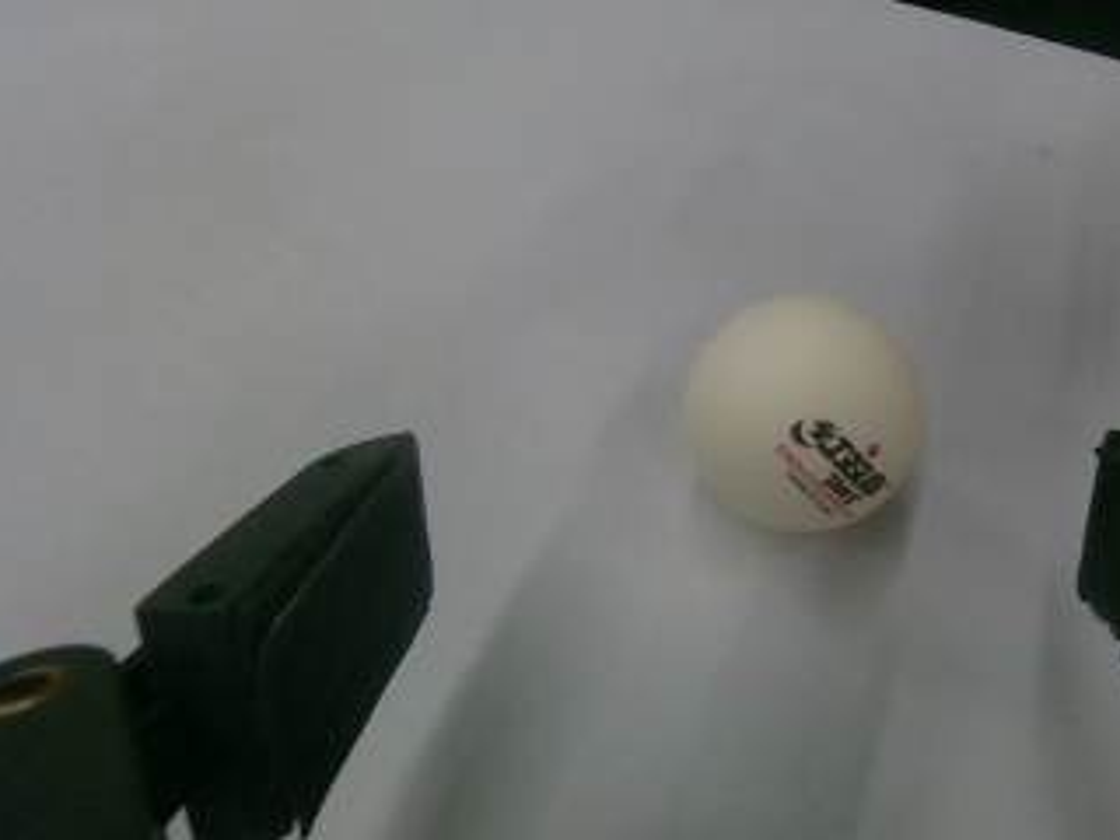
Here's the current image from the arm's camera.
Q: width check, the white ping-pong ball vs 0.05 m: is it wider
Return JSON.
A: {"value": false}
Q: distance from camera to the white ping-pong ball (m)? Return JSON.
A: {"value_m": 0.112}
